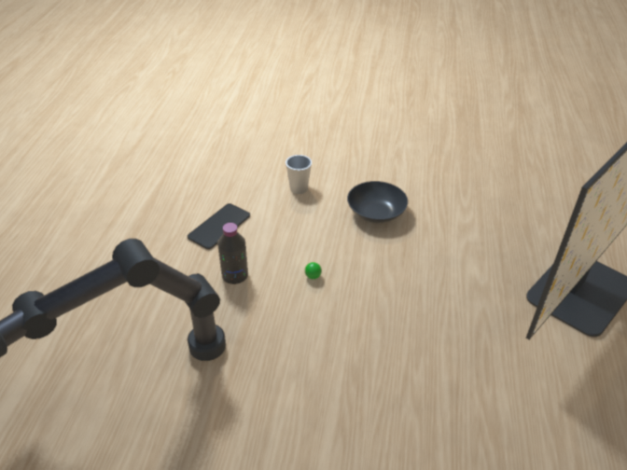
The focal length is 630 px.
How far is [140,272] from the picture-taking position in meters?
1.006

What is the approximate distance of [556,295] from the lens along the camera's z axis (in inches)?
45.45

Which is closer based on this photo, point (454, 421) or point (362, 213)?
point (454, 421)

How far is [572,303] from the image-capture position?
135.4 centimetres

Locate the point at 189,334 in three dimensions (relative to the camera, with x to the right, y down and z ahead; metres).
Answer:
(-0.247, 0.199, 1.249)

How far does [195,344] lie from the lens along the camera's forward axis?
48.45 inches

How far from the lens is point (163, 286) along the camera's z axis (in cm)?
107.0

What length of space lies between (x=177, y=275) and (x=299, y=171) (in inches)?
22.88

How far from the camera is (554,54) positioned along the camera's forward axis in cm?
225.4

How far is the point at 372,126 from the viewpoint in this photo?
1.891m

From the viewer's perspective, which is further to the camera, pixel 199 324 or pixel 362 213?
pixel 362 213

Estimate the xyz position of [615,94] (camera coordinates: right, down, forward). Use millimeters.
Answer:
(979, -456, 2044)

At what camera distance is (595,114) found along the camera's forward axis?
1952 mm

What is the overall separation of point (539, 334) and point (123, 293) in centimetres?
89.4

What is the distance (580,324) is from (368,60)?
1.259m

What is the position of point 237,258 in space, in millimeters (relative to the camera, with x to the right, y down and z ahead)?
(-165, 51, 1351)

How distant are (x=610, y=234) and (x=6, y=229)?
138.5cm

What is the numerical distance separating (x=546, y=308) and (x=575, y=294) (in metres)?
0.280

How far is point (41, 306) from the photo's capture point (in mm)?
1040

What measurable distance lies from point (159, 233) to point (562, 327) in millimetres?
941
